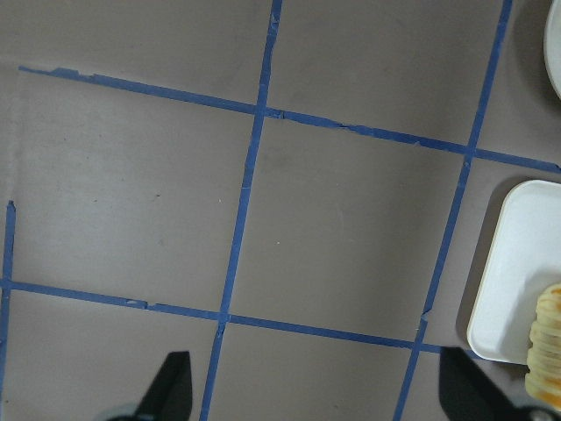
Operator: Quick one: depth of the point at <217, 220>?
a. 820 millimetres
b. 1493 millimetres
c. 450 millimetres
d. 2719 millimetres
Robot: c. 450 millimetres
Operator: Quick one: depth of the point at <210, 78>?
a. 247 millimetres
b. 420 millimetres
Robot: b. 420 millimetres
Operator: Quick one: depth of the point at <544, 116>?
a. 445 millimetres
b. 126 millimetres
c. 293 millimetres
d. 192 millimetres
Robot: a. 445 millimetres
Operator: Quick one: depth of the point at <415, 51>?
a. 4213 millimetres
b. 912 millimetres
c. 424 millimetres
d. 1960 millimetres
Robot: c. 424 millimetres
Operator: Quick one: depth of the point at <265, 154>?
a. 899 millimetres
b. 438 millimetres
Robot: b. 438 millimetres
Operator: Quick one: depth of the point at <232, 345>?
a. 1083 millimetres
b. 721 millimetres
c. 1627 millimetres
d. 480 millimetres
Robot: d. 480 millimetres
